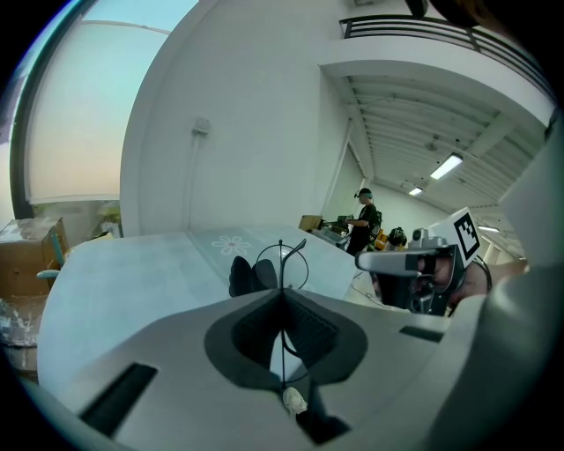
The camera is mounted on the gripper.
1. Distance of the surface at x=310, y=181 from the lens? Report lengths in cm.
150.9 centimeters.
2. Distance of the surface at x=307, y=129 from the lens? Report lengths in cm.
112.5 centimeters.
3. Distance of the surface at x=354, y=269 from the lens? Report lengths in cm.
58.2 centimeters.
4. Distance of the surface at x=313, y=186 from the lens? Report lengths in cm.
159.2 centimeters.
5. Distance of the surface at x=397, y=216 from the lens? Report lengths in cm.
370.0 centimeters.
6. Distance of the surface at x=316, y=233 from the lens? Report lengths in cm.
180.1 centimeters.
